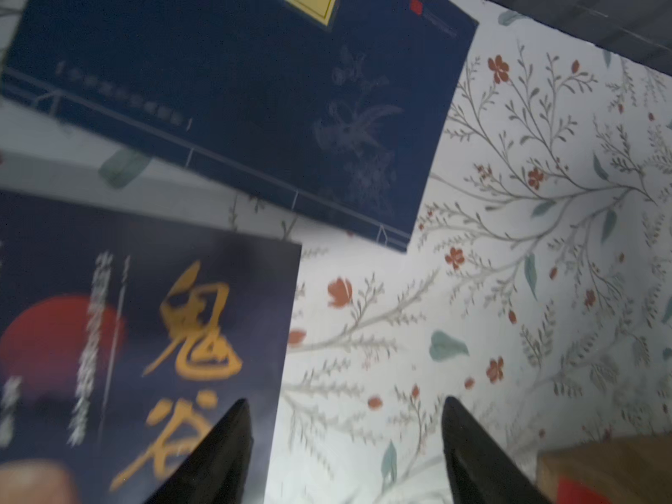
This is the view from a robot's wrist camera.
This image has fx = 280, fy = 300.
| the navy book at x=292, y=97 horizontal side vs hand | left |
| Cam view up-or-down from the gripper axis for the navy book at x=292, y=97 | up |
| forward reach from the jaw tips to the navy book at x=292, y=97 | 0.09m |
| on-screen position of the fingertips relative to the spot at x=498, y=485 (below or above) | above |
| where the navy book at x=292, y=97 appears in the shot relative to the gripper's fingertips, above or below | above |
